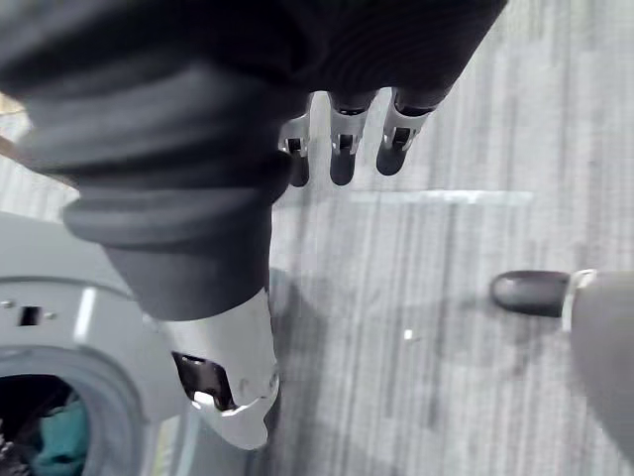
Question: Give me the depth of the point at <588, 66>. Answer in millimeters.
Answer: 496

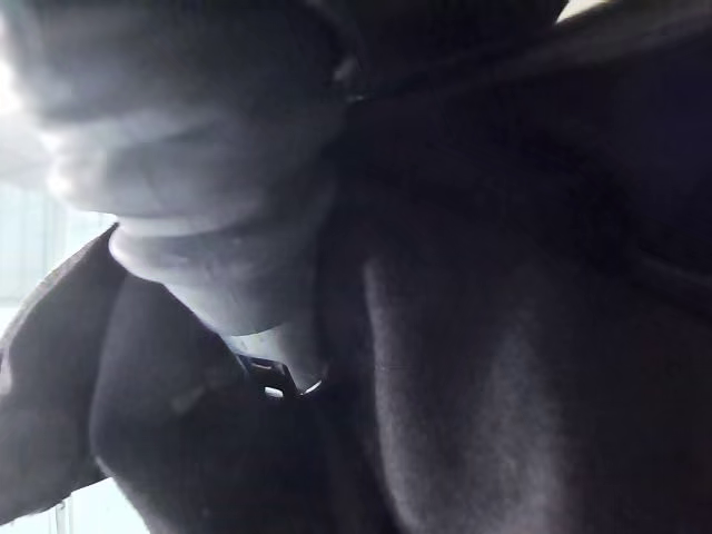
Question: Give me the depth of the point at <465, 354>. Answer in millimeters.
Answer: 65

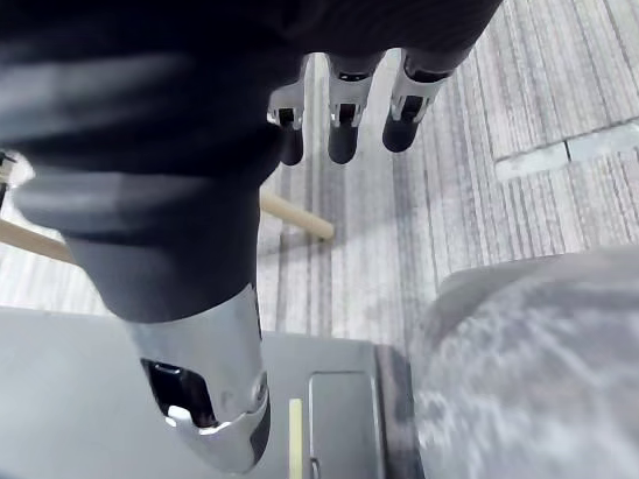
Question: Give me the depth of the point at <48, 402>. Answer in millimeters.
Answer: 161

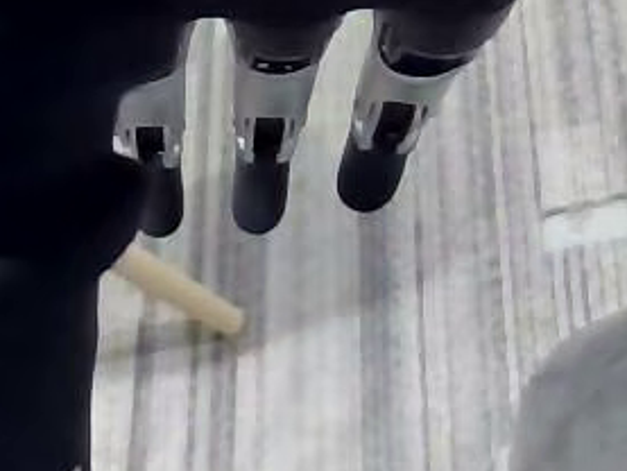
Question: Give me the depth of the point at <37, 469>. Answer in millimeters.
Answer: 54

